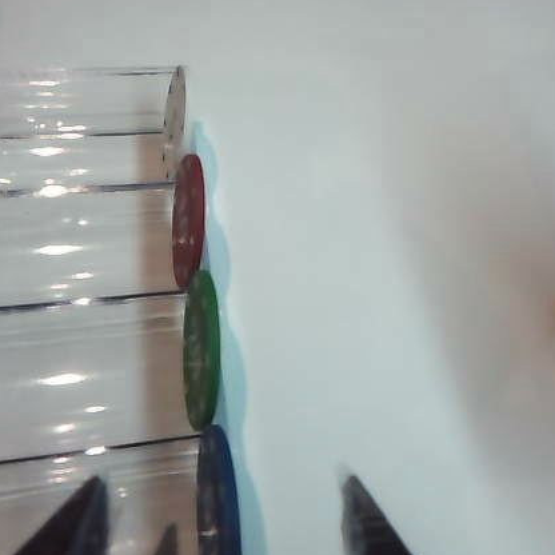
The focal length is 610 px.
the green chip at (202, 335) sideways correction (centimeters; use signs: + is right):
-1.1
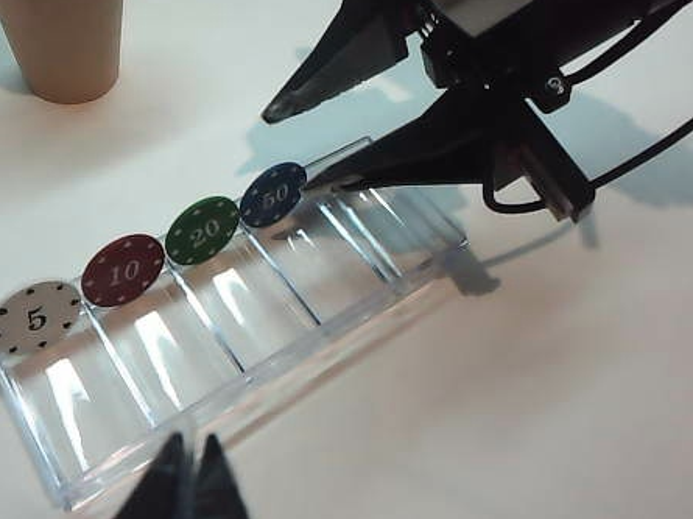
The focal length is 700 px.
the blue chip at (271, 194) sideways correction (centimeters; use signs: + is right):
1.3
